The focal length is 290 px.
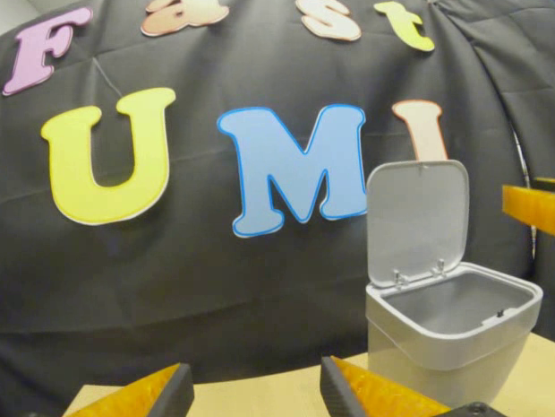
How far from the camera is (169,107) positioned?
629 millimetres

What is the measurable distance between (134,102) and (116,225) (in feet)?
1.14

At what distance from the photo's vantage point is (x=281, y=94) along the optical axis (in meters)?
0.69

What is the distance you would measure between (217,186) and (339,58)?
0.57 m

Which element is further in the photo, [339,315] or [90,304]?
[339,315]

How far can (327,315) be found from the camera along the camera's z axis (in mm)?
696

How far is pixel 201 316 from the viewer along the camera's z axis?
0.62 m

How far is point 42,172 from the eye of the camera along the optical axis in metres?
0.53

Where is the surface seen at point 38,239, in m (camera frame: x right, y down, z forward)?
(-0.581, 0.071, 0.517)

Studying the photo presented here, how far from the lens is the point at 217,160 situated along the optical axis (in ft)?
2.13

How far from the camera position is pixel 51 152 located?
1.759 ft

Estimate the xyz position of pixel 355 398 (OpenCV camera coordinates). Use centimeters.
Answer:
(3.4, 8.3, 8.6)

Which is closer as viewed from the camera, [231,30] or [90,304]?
[90,304]

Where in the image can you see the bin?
[448,329]

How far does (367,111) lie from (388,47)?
13.68 inches

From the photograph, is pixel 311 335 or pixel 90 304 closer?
pixel 90 304

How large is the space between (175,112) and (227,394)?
763mm

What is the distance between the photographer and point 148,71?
0.62 m
